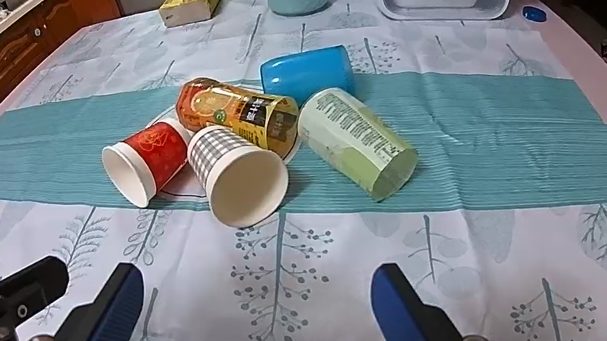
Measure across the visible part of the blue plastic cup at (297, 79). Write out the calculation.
True size ≈ 10.0 cm
Opposite edges: (262, 87), (352, 69)
Apparent size = √((352 − 262)² + (87 − 69)²) = 92 px
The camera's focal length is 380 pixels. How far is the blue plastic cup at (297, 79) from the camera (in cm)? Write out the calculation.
Distance from the camera = focal length × true size / apparent size = 380 × 10.0 / 92 = 41.3 cm
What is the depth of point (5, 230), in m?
0.387
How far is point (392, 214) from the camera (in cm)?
31.2
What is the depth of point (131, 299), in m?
0.107
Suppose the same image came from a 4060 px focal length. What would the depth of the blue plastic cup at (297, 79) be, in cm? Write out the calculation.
Distance from the camera = focal length × true size / apparent size = 4060 × 10.0 / 92 = 441.3 cm
